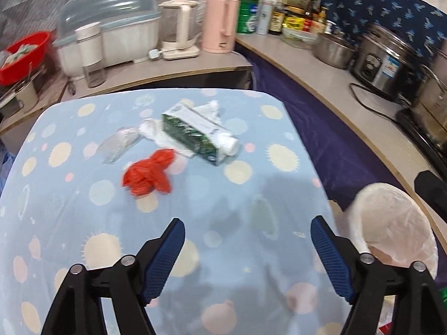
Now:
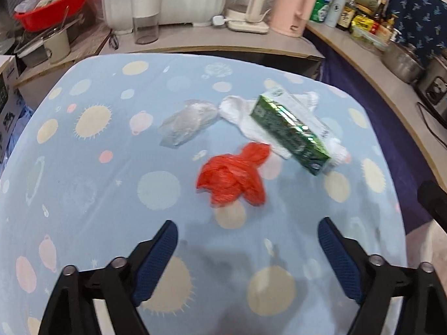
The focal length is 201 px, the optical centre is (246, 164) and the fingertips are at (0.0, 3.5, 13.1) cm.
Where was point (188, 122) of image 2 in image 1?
[117, 144]
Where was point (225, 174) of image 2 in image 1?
[134, 172]
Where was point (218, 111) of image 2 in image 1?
[138, 132]
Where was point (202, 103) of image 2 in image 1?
[126, 129]
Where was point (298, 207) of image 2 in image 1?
[200, 191]
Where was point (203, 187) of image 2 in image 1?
[126, 185]
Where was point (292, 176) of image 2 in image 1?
[196, 169]
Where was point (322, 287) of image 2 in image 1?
[224, 253]
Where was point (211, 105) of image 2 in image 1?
[133, 128]
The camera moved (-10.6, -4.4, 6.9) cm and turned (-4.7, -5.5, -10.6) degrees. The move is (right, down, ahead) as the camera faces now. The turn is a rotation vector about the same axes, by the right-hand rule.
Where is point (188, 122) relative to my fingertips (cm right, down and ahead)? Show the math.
In image 1: (117, 144)
Lens distortion: too large to triangulate
Depth by eye ≈ 22.2 cm
Right of the camera ≈ -6.8 cm
Down from the camera ≈ -4.9 cm
Offset = (right, down, depth) − fingertips = (-6.8, -4.9, 22.2) − (0.0, 3.5, 13.1) = (-6.8, -8.4, 9.1) cm
Between the fingers? no
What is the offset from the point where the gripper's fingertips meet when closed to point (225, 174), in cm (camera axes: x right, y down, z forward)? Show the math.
In image 1: (134, 172)
Lens distortion: too large to triangulate
Depth by eye ≈ 18.7 cm
Right of the camera = (x − centre x) × depth / focal length = (225 − 246) × 18.7 / 201 = -2.0 cm
Down from the camera = (y − centre y) × depth / focal length = (174 − 164) × 18.7 / 201 = 0.9 cm
Offset = (right, down, depth) − fingertips = (-2.0, 0.9, 18.7) − (0.0, 3.5, 13.1) = (-2.0, -2.6, 5.6) cm
Between the fingers? no
